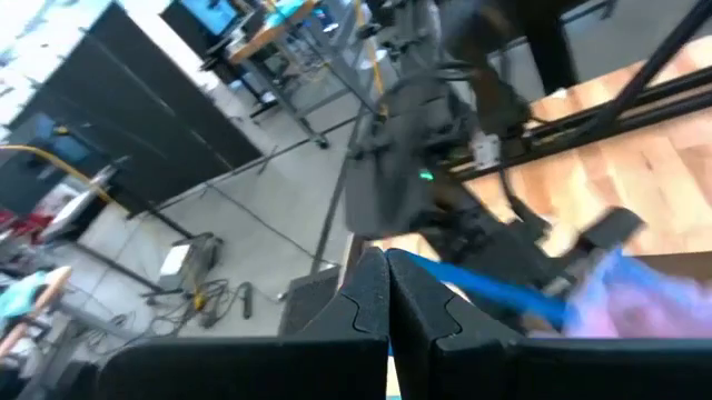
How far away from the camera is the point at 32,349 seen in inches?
80.21

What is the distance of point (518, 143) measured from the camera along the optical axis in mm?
694

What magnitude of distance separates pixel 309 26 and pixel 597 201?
6.968 feet

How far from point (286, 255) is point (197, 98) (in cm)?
179.7

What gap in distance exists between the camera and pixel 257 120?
458.5 cm

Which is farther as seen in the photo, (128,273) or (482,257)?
(128,273)

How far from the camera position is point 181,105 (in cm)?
325.9

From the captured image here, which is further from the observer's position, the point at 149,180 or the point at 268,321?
the point at 149,180

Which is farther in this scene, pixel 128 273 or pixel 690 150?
pixel 128 273

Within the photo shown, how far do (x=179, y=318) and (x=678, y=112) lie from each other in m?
2.941

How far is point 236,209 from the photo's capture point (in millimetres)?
3379

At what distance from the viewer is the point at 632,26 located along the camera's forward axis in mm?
1871

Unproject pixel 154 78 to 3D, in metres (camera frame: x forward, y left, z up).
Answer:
(3.088, 1.772, 1.085)

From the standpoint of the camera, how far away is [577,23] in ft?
7.037

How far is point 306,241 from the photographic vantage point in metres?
2.388

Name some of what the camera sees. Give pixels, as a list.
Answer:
- blue tie [438,270]
- pink bag [652,300]

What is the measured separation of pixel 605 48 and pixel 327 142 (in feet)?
6.667

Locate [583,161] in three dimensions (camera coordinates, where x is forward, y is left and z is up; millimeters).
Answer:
(631, -397, 74)
